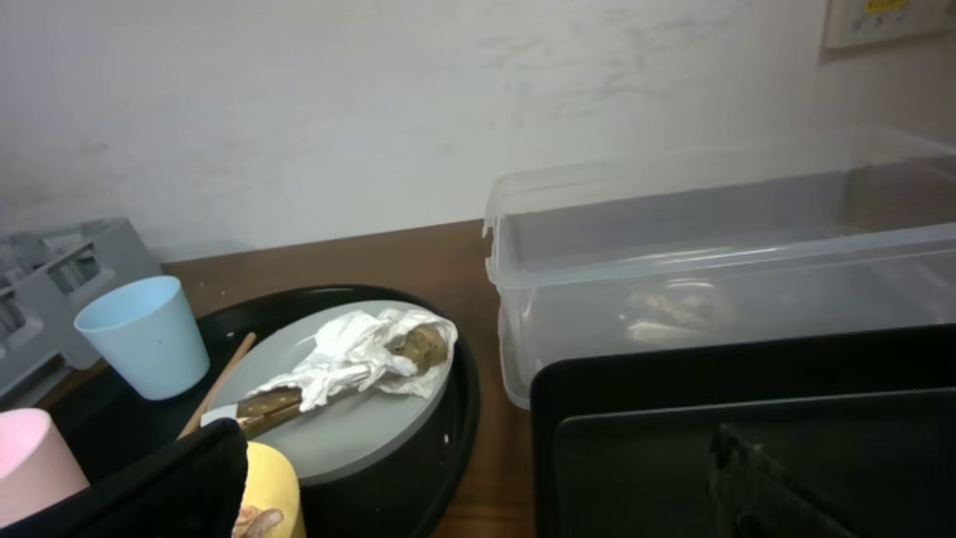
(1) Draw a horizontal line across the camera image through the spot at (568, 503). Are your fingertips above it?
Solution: yes
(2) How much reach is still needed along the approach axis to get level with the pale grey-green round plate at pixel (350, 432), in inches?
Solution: 7.3in
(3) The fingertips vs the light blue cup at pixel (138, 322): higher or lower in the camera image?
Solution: lower
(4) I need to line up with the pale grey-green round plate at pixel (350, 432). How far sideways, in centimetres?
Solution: left: 8.7cm
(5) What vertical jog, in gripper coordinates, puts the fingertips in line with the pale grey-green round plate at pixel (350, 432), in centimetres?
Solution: down: 17.1cm
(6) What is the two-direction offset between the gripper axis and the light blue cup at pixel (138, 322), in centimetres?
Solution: left: 25.2cm, down: 11.4cm
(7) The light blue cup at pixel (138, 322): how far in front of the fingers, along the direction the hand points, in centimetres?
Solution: 23.6cm
